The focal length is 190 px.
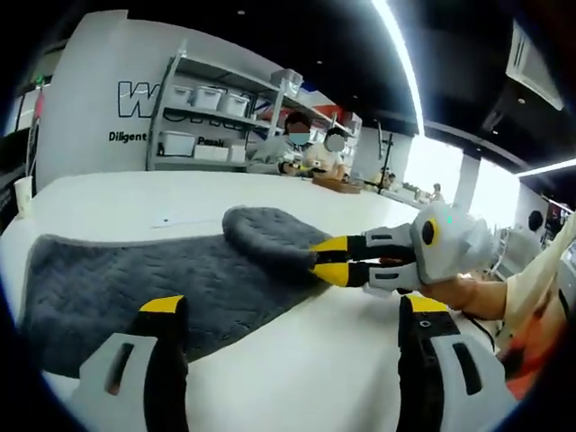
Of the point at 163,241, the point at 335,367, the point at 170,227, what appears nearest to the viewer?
the point at 335,367

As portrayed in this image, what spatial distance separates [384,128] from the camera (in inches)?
204.35

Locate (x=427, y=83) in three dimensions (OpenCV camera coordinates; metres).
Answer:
(2.489, -2.433, 2.182)

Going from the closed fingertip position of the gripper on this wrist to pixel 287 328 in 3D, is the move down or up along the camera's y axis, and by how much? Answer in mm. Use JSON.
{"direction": "down", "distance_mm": 60}

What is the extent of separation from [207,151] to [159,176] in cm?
164.3

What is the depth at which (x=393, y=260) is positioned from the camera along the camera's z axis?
0.204 metres

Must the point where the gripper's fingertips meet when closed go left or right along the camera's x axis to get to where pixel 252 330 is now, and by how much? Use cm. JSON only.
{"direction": "left", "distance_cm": 3.4}

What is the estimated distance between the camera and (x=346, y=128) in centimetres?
413.8

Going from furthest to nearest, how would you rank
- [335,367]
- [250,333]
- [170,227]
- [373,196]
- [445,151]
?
[445,151] → [373,196] → [170,227] → [250,333] → [335,367]

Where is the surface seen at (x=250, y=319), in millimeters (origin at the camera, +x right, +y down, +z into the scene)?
(-38, 97, 156)

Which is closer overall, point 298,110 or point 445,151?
point 298,110

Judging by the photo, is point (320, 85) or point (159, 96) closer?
point (159, 96)

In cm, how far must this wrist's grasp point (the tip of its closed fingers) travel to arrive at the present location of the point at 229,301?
8.1

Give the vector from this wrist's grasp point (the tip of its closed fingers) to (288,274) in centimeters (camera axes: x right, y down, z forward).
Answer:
(-0.2, 2.2, 10.4)

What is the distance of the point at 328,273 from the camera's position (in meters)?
0.189

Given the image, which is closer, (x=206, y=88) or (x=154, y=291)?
(x=154, y=291)

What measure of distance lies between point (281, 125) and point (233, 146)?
1035 mm

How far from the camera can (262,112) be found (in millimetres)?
2823

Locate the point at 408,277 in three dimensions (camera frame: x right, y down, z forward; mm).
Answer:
(123, 66, 167)

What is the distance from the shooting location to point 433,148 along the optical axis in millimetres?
4380

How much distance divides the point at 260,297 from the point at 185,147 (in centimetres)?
223.6

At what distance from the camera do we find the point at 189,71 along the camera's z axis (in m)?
1.570

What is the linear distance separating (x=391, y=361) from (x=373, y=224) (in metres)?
0.533

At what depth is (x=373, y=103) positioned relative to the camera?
4038 millimetres

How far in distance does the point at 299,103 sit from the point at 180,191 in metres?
2.798

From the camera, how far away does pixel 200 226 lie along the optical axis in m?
0.326

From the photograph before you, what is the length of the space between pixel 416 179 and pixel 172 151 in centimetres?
601.8
